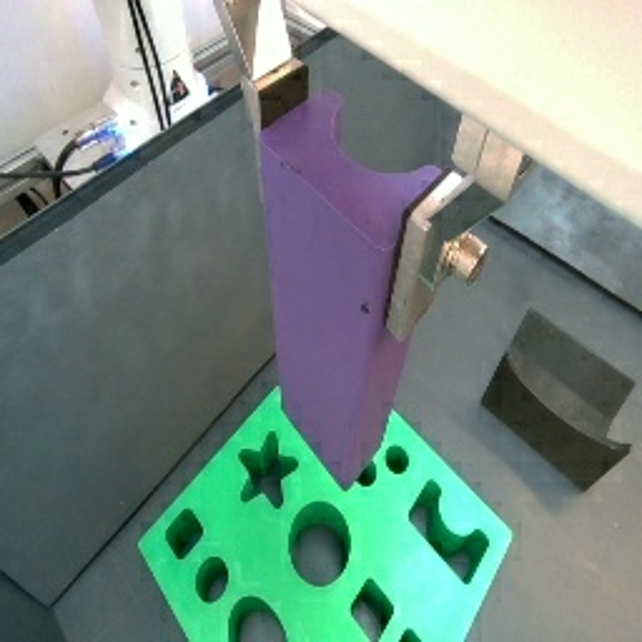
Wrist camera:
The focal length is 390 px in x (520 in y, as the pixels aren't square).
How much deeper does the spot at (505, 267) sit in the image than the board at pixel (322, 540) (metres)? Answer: Approximately 0.17 m.
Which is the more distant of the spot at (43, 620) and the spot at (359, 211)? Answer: The spot at (43, 620).
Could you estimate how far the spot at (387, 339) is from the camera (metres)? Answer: Approximately 0.16 m.
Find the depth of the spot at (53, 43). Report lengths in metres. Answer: Approximately 0.66 m.
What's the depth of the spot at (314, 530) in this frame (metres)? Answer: Approximately 0.38 m.
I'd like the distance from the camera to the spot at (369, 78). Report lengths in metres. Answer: Approximately 0.55 m.
